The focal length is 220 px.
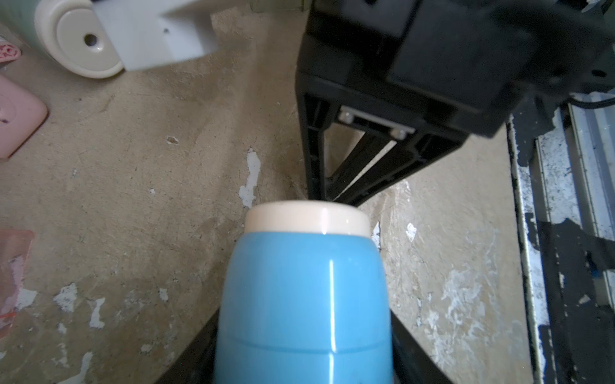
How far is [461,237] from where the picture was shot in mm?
144

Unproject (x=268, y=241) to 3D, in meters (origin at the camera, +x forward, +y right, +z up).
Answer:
(0.061, -0.010, -0.014)

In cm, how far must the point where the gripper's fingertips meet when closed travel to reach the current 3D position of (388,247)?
7.3

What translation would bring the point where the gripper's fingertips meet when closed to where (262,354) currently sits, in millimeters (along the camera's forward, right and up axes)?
(-43, -10, 13)

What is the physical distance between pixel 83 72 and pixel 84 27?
2.8cm

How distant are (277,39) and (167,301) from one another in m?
0.206

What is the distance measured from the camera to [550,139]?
0.164m

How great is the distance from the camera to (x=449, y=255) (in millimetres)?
141

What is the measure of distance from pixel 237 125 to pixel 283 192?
2.42 inches

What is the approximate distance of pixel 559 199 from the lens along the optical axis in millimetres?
150

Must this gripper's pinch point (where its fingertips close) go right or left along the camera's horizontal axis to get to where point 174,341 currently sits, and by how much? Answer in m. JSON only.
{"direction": "left", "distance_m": 0.077}

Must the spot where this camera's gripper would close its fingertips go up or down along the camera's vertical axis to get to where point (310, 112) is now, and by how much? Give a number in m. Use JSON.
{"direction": "up", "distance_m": 0.077}

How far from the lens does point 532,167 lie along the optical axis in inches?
6.20

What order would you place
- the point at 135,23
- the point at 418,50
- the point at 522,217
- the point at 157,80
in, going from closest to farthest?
1. the point at 418,50
2. the point at 135,23
3. the point at 522,217
4. the point at 157,80

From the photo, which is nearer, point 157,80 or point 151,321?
point 151,321

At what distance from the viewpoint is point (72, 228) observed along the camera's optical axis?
144mm

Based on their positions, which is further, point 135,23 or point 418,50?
point 135,23

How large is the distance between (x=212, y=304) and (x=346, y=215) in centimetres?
11.2

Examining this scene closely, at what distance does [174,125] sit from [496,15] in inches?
7.29

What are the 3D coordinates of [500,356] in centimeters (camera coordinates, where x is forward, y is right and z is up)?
(12.5, 11.4, -9.2)

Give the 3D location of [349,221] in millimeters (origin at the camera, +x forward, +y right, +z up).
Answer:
(67, 14, -10)

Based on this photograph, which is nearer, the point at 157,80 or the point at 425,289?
the point at 425,289

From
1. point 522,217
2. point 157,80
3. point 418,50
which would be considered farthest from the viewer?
point 157,80

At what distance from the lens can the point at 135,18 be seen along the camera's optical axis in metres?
0.071

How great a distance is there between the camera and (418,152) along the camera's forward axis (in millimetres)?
86

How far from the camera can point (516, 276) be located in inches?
5.41

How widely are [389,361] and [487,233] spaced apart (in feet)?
0.430
